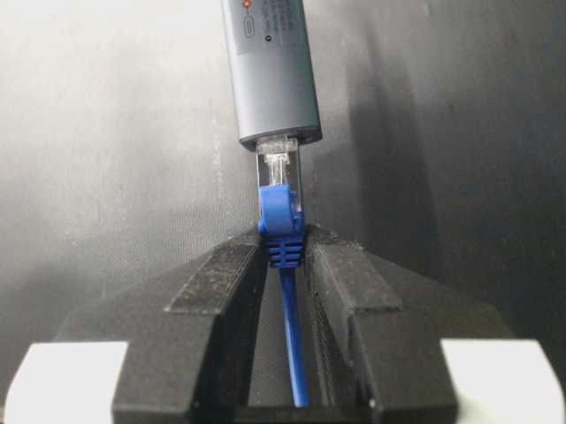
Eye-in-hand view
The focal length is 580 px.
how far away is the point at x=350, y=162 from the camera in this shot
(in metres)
The depth is 0.238 metres.
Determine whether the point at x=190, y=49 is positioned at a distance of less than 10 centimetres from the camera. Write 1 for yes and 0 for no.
0
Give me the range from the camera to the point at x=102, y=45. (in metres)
It's about 0.266 metres away.
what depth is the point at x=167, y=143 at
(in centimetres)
It's 25.1 centimetres away.
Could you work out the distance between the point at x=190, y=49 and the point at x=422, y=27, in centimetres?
That's roughly 10.2 centimetres.
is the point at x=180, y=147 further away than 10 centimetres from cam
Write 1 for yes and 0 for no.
1
